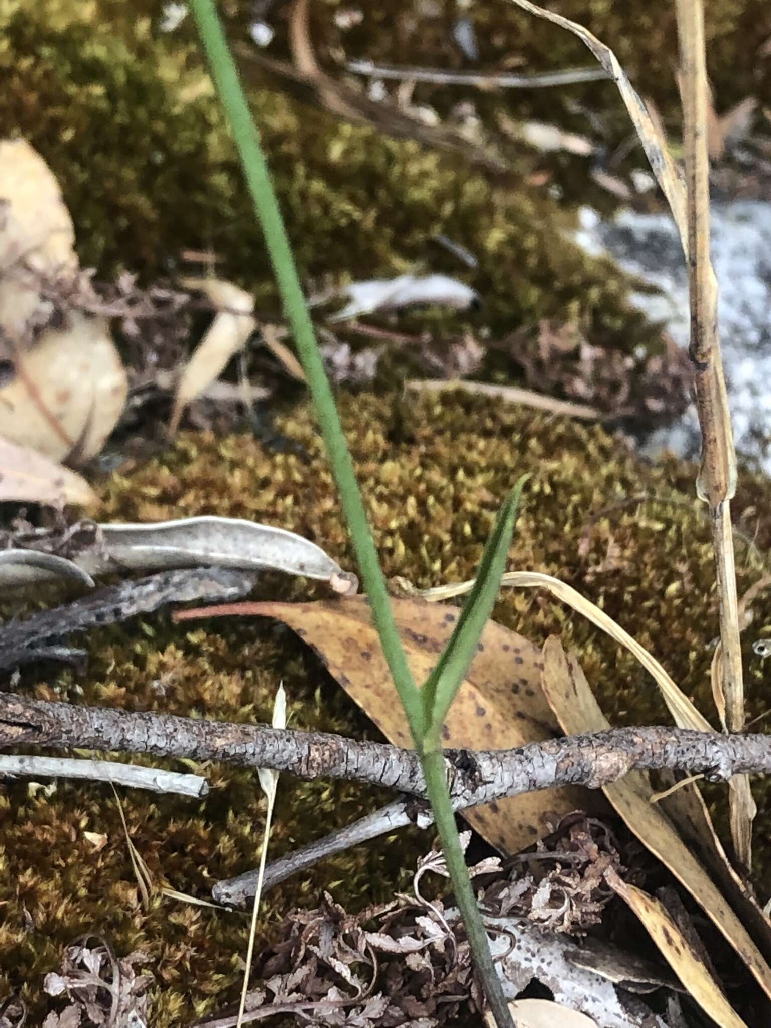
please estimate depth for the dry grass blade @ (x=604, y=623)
roughly 8.9 inches
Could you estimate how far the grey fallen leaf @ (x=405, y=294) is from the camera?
roughly 11.9 inches
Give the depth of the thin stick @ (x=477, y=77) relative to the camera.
roughly 14.1 inches
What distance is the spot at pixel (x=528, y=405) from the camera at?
roughly 11.4 inches
